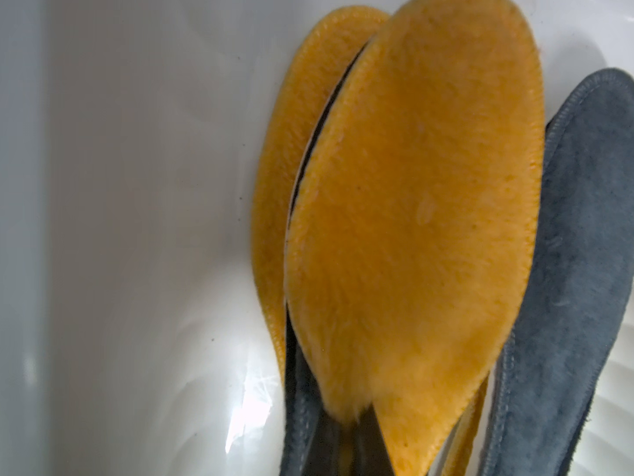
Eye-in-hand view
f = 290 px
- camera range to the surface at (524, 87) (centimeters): 7.5
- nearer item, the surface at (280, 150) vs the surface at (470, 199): surface at (470, 199)
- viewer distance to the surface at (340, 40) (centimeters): 10.4
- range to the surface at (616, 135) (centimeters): 11.9
